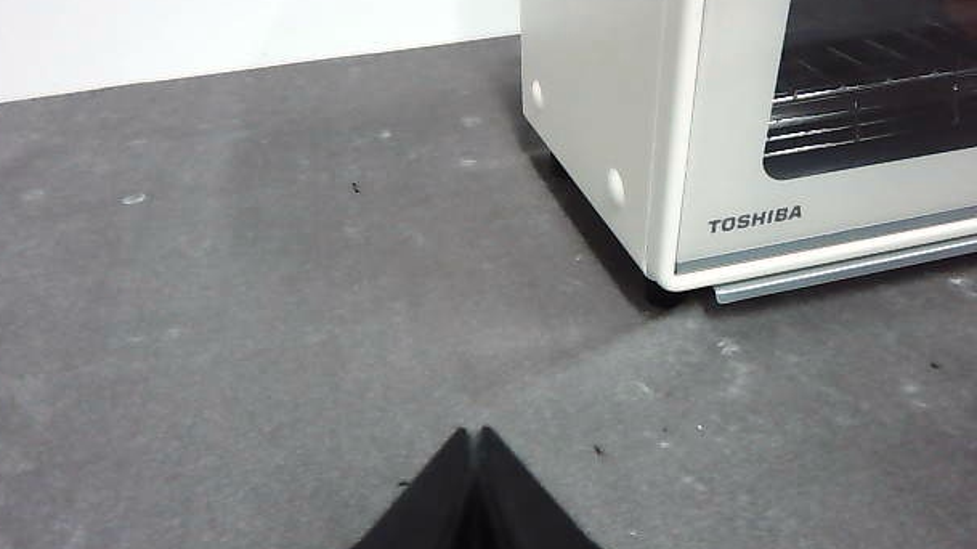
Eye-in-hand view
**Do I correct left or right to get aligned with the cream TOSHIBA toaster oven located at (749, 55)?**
Right

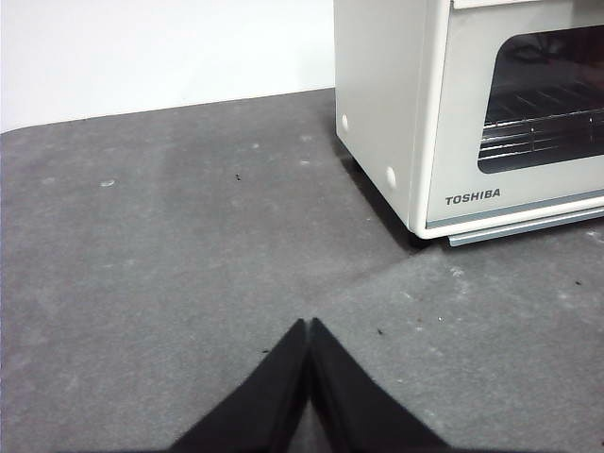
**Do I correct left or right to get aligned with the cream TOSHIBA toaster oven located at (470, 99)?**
Right

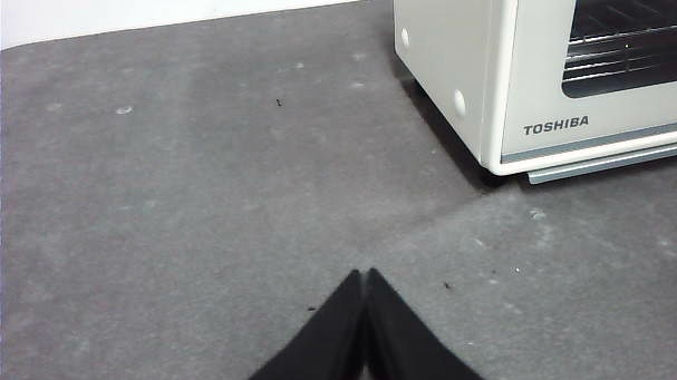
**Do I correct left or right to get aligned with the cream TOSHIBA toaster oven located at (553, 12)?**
Right

